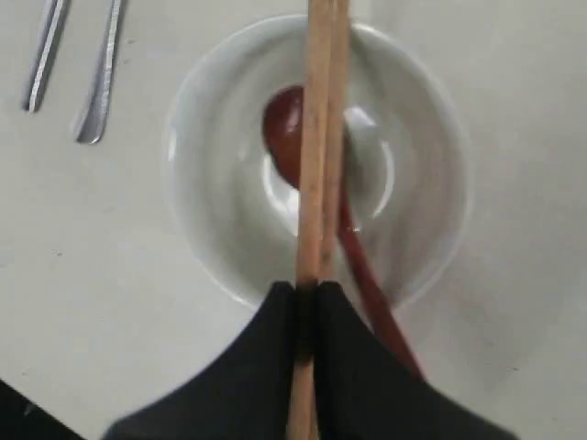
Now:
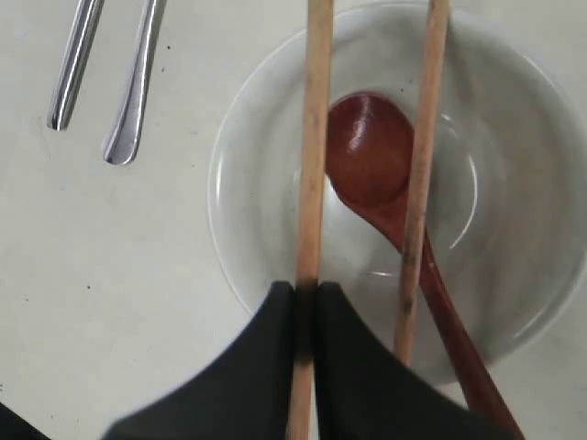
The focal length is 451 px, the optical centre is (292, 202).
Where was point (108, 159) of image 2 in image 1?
[78, 140]
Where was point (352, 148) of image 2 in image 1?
[289, 132]
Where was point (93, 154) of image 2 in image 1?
[63, 135]
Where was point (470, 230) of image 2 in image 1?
[387, 203]
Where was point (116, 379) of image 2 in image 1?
[85, 339]
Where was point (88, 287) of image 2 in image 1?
[61, 255]
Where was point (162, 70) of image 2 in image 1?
[125, 62]
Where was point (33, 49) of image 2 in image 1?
[7, 38]
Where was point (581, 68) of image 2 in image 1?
[477, 69]
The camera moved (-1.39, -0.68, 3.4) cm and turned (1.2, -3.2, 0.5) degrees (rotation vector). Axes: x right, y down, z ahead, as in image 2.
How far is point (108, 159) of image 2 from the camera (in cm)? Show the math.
Same point in image 1: (78, 140)
Lens distortion: small
Corrected for the turn = (78, 140) rotated by (-1.2, 3.2, -0.5) degrees = (108, 153)
Parallax in y = 153 − 159 = -6 px, too small to triangulate
Depth ≈ 24.5 cm
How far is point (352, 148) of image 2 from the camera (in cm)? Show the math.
Same point in image 1: (289, 132)
Lens distortion: small
Corrected for the turn = (289, 132) rotated by (-1.2, 3.2, -0.5) degrees = (314, 141)
Parallax in x = 314 − 352 = -38 px
Pixels from centre = 314 − 292 = 22 px
Depth = (focal length × move right − pixels from centre × move ahead) / parallax = (451 × (-1.39) − 22 × 3.4) / (-38) = (-626.89 − 74.8) / (-38) = -701.69 / (-38) = 18.5 cm
